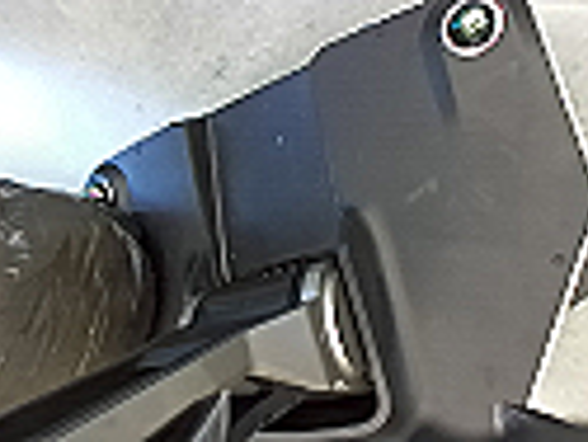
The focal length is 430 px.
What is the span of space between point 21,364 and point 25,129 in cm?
85.3

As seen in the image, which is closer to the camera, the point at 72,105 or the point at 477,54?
the point at 477,54

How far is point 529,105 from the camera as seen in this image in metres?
0.40

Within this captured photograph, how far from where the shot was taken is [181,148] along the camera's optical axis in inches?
23.11

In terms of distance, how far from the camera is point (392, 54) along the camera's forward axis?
0.45 metres

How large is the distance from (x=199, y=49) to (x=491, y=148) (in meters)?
0.65

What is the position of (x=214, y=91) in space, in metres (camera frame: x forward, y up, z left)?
(0.844, 0.256, 0.157)

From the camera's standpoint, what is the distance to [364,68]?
46.0cm

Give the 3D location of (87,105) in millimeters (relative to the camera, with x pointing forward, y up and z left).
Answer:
(981, 263, 471)

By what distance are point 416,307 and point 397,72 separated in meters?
0.24

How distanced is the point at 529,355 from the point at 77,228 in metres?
0.48

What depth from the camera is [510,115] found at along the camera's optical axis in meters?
0.40

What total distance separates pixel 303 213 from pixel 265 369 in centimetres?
22.8

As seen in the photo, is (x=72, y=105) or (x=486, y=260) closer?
(x=486, y=260)

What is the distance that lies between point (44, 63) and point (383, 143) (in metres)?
0.96

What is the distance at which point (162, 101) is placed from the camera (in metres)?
0.90

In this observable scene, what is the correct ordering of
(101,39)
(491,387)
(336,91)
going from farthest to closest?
1. (101,39)
2. (336,91)
3. (491,387)

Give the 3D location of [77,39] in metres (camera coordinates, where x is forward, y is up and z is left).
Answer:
(1.000, 0.422, 0.502)

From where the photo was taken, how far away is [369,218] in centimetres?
44.8

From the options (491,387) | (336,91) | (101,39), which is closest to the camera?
(491,387)

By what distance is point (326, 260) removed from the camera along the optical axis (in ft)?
1.38

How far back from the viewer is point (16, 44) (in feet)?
3.56
